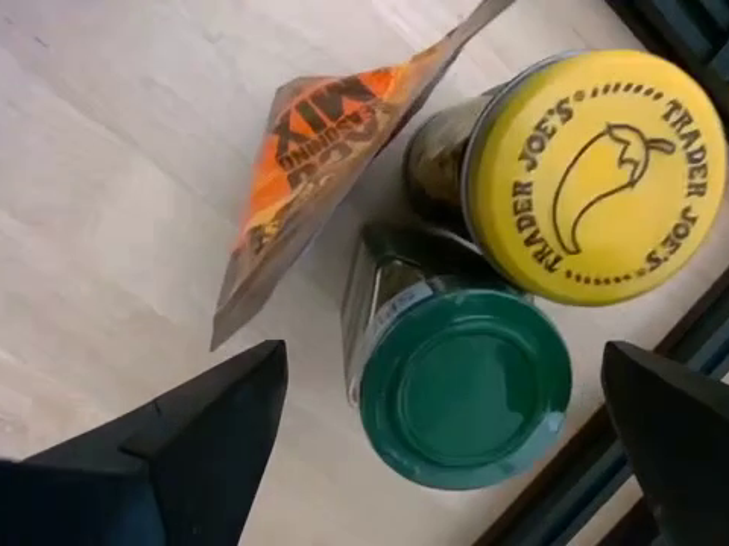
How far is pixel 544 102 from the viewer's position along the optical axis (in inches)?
3.30

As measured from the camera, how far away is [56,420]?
8.08 inches

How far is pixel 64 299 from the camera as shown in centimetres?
19.5

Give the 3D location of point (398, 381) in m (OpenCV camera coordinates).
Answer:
(0.007, 0.020, 0.092)

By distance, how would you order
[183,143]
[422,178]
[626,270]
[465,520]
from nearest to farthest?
1. [626,270]
2. [422,178]
3. [183,143]
4. [465,520]

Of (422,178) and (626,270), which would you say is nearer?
(626,270)

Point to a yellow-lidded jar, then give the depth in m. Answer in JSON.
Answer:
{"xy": [596, 152], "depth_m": 0.086}

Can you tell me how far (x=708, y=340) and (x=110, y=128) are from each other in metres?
0.253

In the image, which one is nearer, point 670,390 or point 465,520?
point 670,390

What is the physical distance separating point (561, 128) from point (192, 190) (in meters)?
0.144

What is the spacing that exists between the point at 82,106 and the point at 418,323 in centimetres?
15.8

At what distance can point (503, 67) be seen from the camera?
7.31 inches

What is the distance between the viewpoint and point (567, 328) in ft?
0.690

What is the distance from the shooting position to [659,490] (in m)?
0.084

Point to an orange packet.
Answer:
(321, 167)

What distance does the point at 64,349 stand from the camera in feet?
0.654

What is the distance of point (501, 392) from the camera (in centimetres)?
9.5

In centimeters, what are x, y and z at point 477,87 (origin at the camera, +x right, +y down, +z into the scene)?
(4.4, -7.2, 18.7)

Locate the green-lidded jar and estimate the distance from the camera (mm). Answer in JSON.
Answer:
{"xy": [465, 385], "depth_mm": 94}

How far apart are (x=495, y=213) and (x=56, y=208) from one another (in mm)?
169
